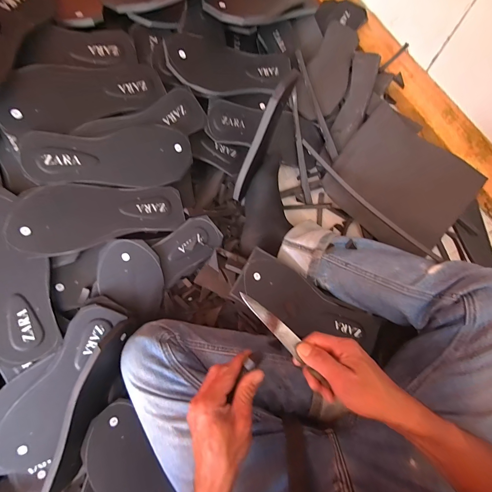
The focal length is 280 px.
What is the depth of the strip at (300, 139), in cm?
58.5
